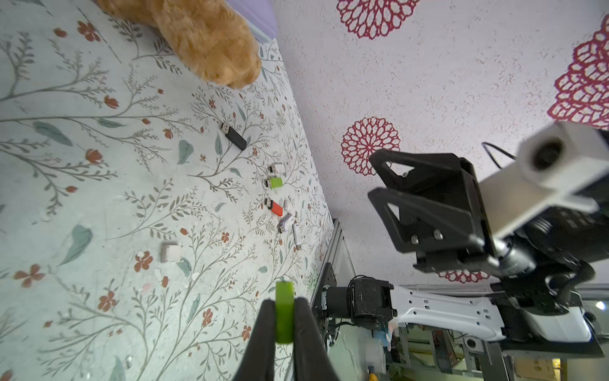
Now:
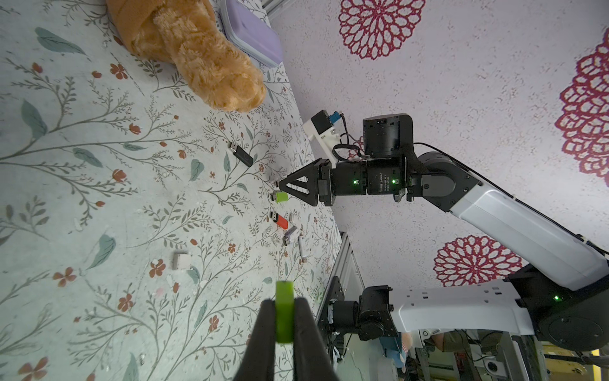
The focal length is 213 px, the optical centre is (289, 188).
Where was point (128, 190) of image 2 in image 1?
[106, 174]
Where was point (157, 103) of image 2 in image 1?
[137, 73]
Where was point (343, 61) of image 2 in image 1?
[340, 40]
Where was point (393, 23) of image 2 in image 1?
[393, 1]
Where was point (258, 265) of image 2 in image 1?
[253, 254]
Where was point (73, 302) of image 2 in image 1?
[43, 304]
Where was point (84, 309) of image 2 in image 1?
[56, 311]
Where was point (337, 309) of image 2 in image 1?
[331, 296]
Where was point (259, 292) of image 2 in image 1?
[254, 282]
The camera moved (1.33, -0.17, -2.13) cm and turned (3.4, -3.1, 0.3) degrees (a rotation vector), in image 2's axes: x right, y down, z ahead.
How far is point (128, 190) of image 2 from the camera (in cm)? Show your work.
Same point in image 1: (106, 174)
Lens distortion: small
With the camera's turn undone = (106, 174) rotated by (-3.4, 3.1, -0.3) degrees = (125, 188)
Parallax in x = 125 - 128 = -3 px, too small to triangulate
Estimated depth: about 22.0 cm
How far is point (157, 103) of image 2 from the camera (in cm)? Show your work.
Same point in image 1: (137, 73)
Lens distortion: small, but non-square pixels can throw off triangulation
Estimated depth: about 26.9 cm
